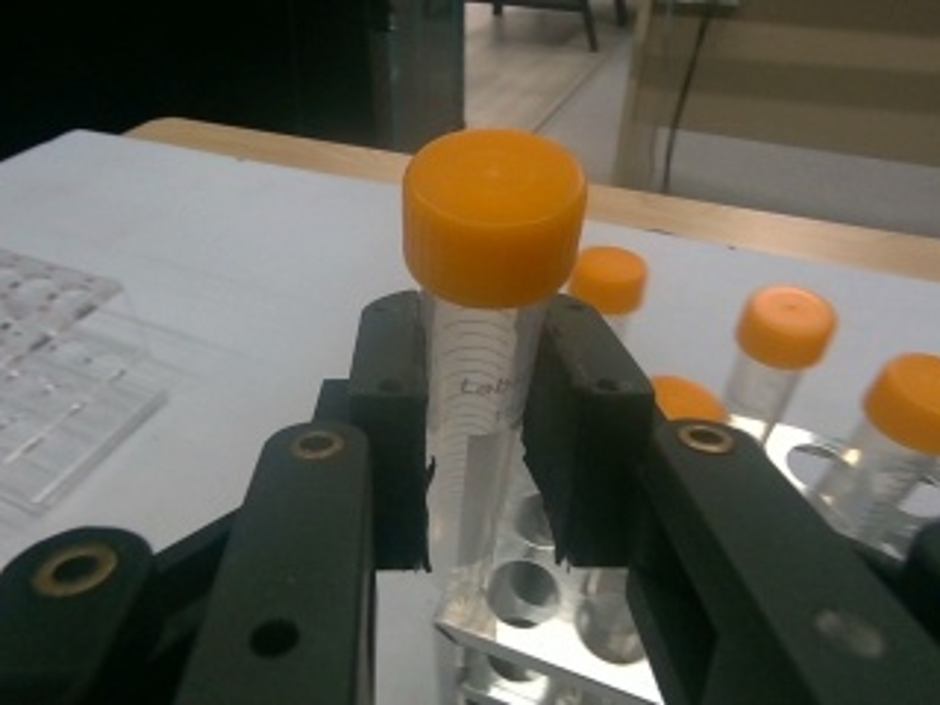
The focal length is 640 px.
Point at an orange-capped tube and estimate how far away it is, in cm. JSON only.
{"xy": [929, 403], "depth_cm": 12.9}
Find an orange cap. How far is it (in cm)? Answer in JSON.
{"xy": [494, 183], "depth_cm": 6.1}
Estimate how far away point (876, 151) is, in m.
1.34
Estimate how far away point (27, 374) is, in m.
0.30
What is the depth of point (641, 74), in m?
1.46
